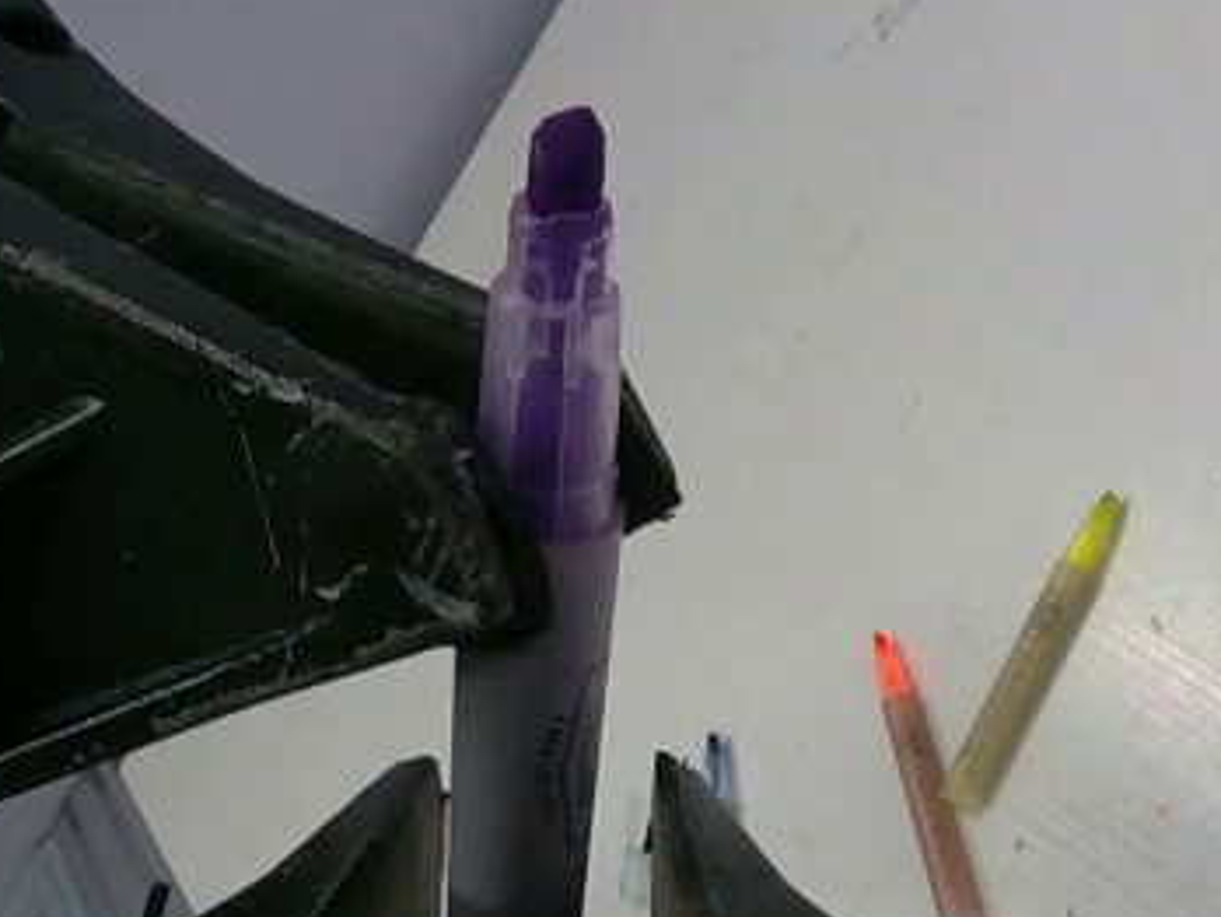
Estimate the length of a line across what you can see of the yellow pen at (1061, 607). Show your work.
Actual size ≈ 10.5 cm
Opposite edges: (958, 805), (1118, 501)
Apparent size = sqrt((1118 - 958)^2 + (805 - 501)^2) = 344 px
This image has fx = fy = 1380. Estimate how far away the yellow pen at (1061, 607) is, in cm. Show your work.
Depth = focal length * actual size / apparent size = 1380 * 10.5 / 344 = 42.1 cm
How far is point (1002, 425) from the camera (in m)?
0.46
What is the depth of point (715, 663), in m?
0.52
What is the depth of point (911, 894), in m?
0.43
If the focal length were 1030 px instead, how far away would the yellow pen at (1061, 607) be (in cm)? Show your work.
Depth = focal length * actual size / apparent size = 1030 * 10.5 / 344 = 31.4 cm
